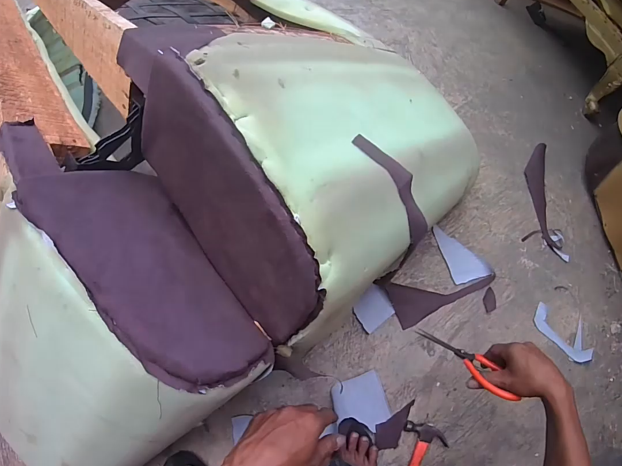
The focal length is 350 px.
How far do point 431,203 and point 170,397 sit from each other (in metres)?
0.375

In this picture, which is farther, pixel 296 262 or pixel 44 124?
pixel 44 124

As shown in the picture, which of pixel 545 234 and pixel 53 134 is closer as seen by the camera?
pixel 53 134

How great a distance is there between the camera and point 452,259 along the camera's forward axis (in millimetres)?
679

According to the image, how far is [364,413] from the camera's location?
1.866 feet

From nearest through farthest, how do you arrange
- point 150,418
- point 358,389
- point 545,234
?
point 150,418 → point 358,389 → point 545,234

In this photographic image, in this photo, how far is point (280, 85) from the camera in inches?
13.44

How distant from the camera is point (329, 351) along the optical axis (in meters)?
0.613

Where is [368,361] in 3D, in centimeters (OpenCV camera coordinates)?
(10.9, 23.2, 60.9)

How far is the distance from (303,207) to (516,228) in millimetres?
636

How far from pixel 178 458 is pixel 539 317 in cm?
79.0

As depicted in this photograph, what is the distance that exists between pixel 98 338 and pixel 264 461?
0.189 metres

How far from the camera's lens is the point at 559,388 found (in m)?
0.327

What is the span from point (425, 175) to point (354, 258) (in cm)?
18.9

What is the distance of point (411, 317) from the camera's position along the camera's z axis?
0.641 m

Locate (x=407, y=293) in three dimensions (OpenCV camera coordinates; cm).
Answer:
(18.7, 11.3, 65.7)

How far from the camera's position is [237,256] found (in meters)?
0.334

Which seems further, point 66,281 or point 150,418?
point 150,418

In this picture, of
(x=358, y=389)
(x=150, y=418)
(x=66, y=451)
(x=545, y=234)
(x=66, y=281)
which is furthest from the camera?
(x=545, y=234)

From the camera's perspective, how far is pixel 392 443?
0.550 m

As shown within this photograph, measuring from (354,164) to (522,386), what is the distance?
0.353 metres

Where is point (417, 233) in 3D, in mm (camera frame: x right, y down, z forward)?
(127, -1, 409)

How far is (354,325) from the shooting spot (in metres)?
0.630
